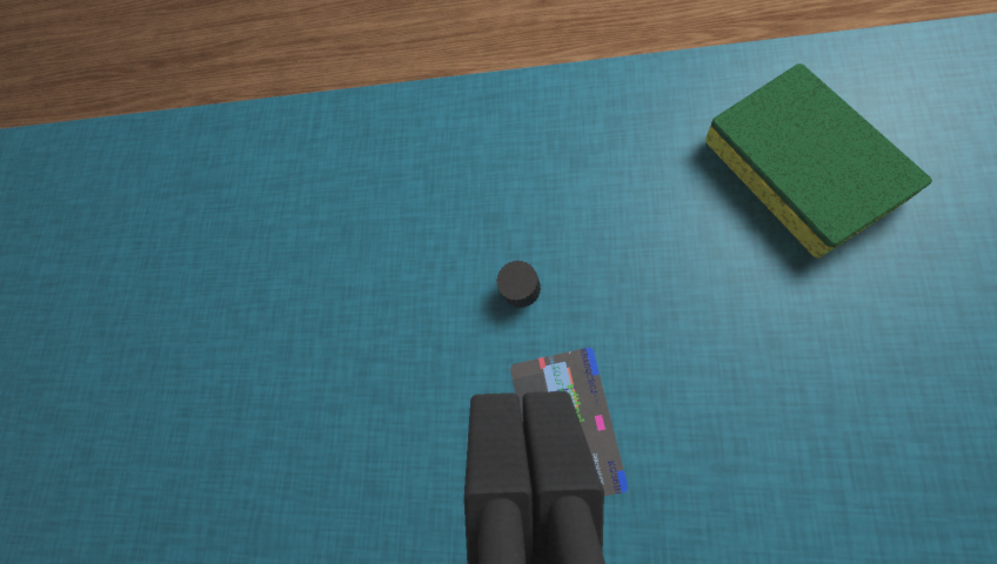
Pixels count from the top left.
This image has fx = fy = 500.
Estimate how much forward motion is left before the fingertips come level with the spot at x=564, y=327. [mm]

205

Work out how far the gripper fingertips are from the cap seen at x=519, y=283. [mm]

207

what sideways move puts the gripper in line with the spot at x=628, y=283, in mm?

right 84

